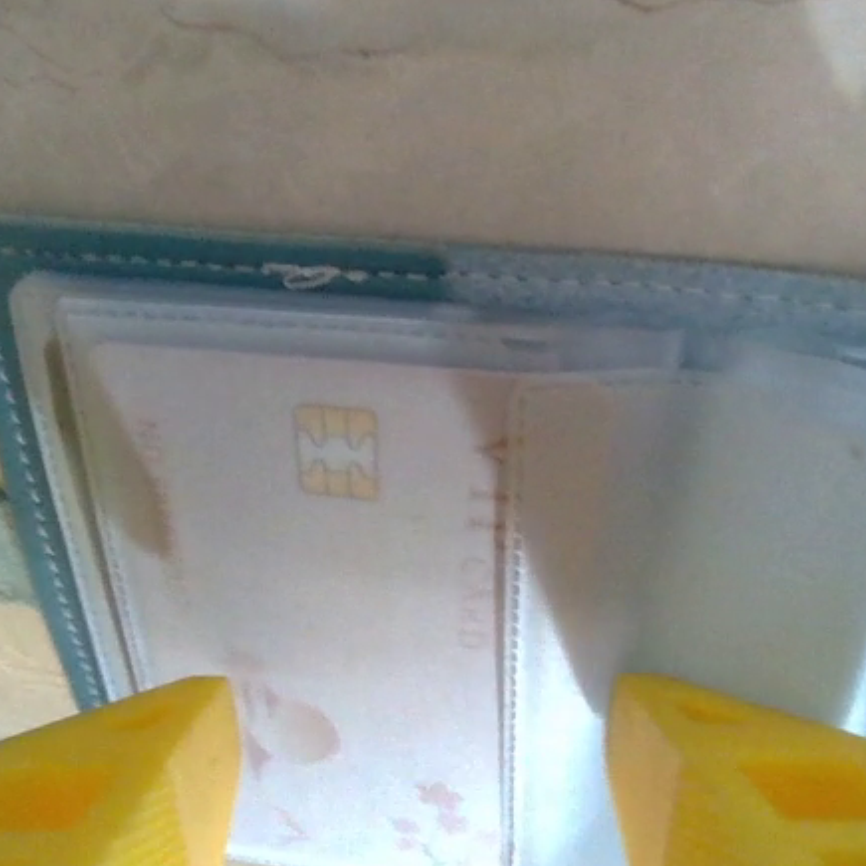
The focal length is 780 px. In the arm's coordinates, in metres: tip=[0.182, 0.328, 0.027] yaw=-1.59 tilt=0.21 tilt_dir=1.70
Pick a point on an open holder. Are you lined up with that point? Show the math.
Open holder: pixel (2, 339)
Spot straight below the gripper: (431, 678)
Gap right in the image ≈ -0.052 m
Gap up in the image ≈ 0.041 m
Image right, in the arm's axes = (cos(yaw), sin(yaw)) = (cos(-1.59), sin(-1.59)) = (-0.019, -1.000)
Image up, in the arm's axes = (-sin(yaw), cos(yaw)) = (1.000, -0.019)
Move = gap right × image right + gap up × image up = -0.052 × (-0.019, -1.000) + 0.041 × (1.000, -0.019) = (0.042, 0.051) m
Target = tip + move = (0.182, 0.328) + (0.042, 0.051) = (0.224, 0.379) m
Length of the move = √(0.042² + 0.051²) = 0.066 m
Lined up (within 0.02 m)? 0.066 ≥ 0.02, so no
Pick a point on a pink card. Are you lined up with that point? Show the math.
Pink card: pixel (321, 600)
Spot straight below the gripper: (431, 678)
Gap right in the image ≈ -0.013 m
Gap up in the image ≈ 0.011 m
Image right, in the arm's axes = (cos(yaw), sin(yaw)) = (cos(-1.59), sin(-1.59)) = (-0.019, -1.000)
Image up, in the arm's axes = (-sin(yaw), cos(yaw)) = (1.000, -0.019)
Move = gap right × image right + gap up × image up = -0.013 × (-0.019, -1.000) + 0.011 × (1.000, -0.019) = (0.011, 0.013) m
Target = tip + move = (0.182, 0.328) + (0.011, 0.013) = (0.193, 0.341) m
Length of the move = √(0.011² + 0.013²) = 0.017 m
Lined up (within 0.02 m)? 0.017 < 0.02, so yes
